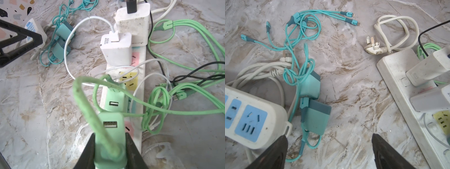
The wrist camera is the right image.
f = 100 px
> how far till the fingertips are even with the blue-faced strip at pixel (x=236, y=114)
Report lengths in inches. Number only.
1.4
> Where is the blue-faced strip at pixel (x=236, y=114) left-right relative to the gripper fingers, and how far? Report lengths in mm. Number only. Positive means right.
-121
